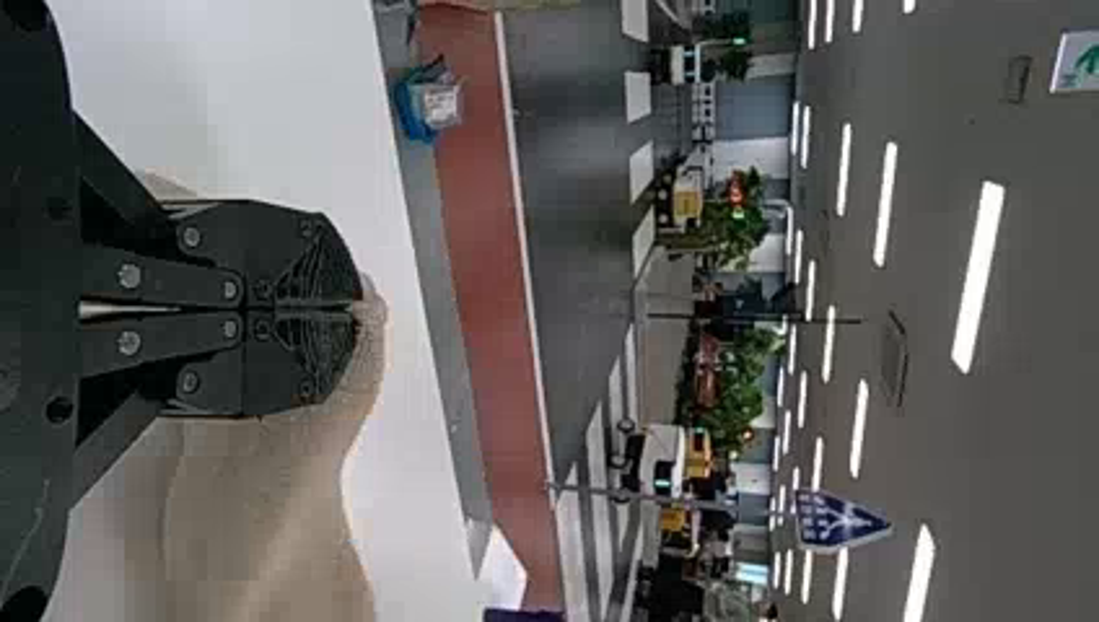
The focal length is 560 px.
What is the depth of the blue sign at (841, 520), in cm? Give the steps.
Physical size ≈ 44.8 cm
Edges: (799, 520), (885, 520)
Size in pixels = 885 - 799 = 86 px
Depth = focal length * physical size / size in pixels = 560 * 44.8 / 86 = 291.7 cm
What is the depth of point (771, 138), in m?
12.565
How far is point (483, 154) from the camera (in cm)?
285.3
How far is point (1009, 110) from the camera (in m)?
3.291
